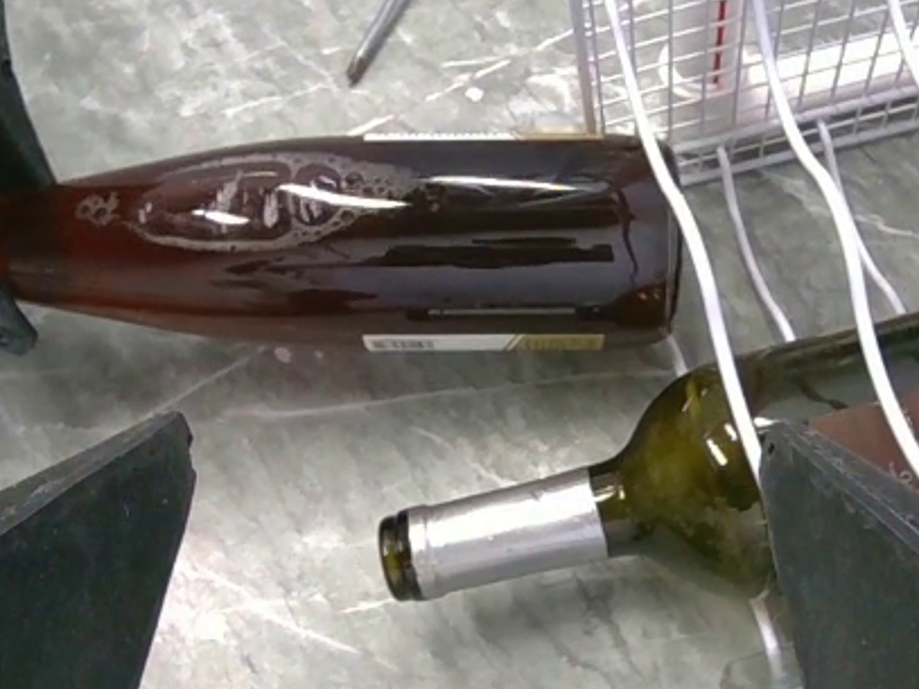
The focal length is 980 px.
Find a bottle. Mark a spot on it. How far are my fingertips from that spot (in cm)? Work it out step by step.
Where the fingertips would meet: at (469, 446), depth ≈ 14.9 cm
Bottle: at (394, 242), depth ≈ 31.2 cm
Forward = object depth − fingertip depth = 31.2 − 14.9 = 16.3 cm
Right of the fingertips ≈ -3.0 cm
Down from the fingertips ≈ -4.4 cm
Straight-line distance = √(forward² + right² + down²) = √(16.3² + (-3.0)² + (-4.4)²) = 17.1 cm
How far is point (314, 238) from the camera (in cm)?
31.3
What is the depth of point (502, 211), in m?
0.31
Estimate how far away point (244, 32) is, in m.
0.47
